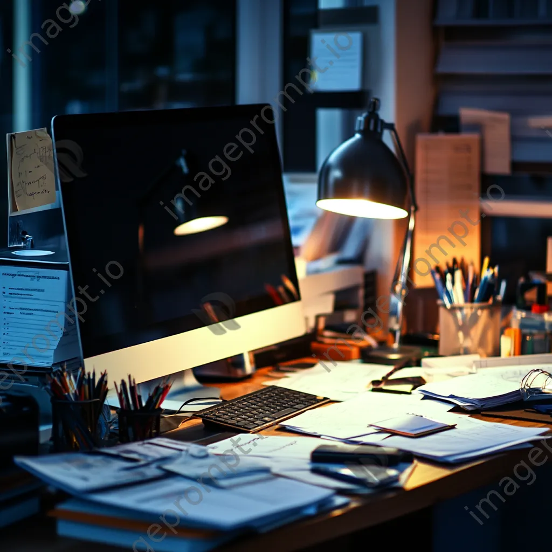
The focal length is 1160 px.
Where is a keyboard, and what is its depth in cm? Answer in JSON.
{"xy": [259, 409], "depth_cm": 185.3}
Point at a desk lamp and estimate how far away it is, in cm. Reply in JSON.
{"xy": [373, 197], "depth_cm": 207.4}
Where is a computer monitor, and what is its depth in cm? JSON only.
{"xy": [178, 239], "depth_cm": 189.2}
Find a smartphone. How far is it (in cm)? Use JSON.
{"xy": [360, 474], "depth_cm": 153.6}
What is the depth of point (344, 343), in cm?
232.1
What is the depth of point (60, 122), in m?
1.705
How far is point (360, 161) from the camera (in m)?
2.076
